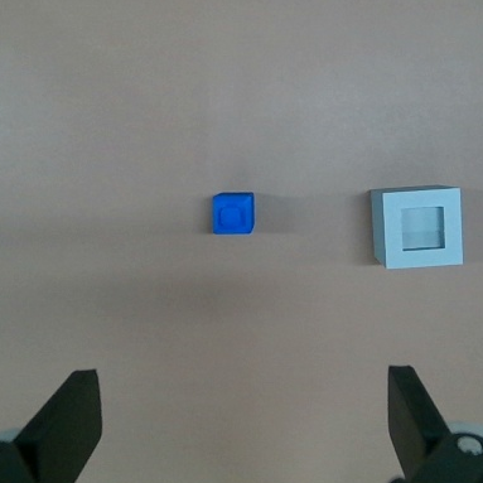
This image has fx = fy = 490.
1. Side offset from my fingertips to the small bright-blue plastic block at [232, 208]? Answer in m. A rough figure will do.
Left: 0.05m.
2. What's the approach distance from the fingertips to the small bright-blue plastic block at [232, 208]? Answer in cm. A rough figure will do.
42cm.
